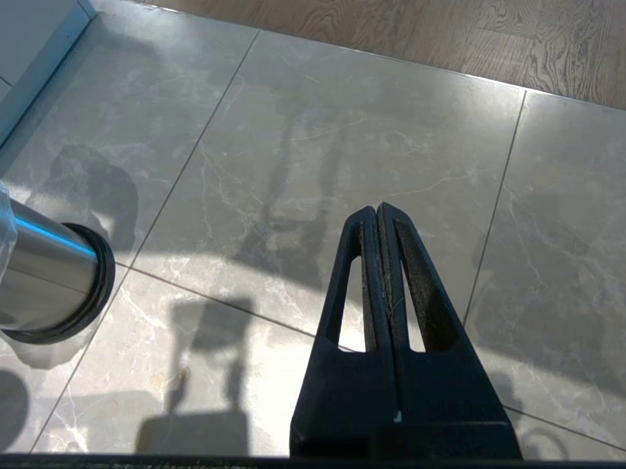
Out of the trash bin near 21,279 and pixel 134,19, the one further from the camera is pixel 134,19.
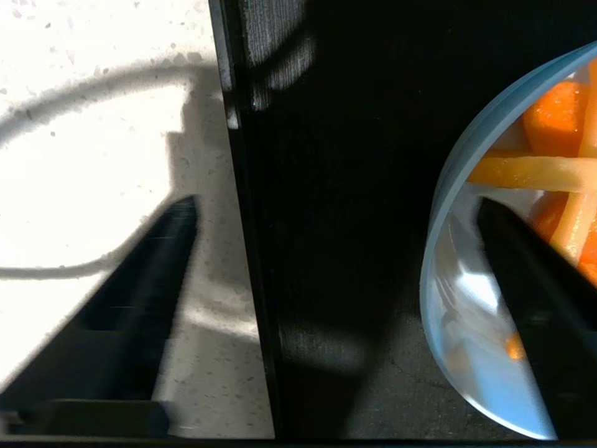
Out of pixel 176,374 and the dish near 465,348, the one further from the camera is pixel 176,374.
